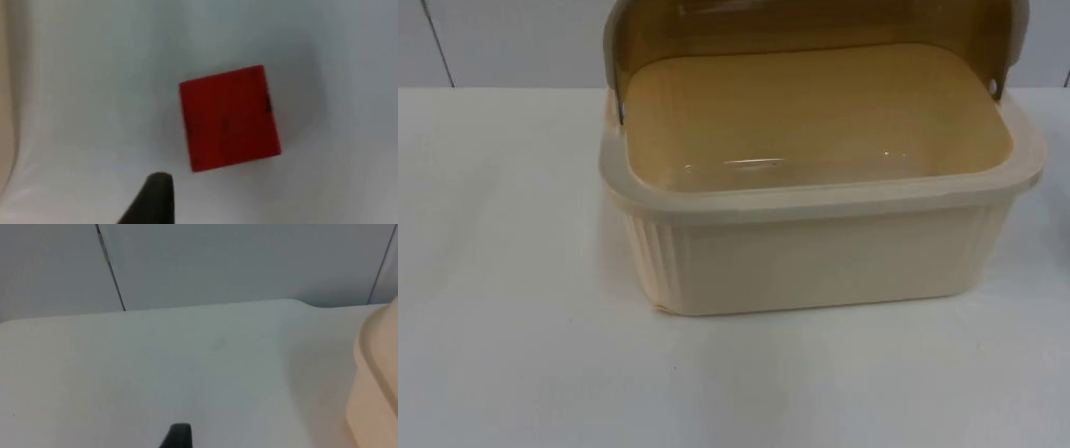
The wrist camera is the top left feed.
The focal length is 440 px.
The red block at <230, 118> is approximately 4.7 centimeters in width.
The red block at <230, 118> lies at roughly 23.4 centimeters from the camera.
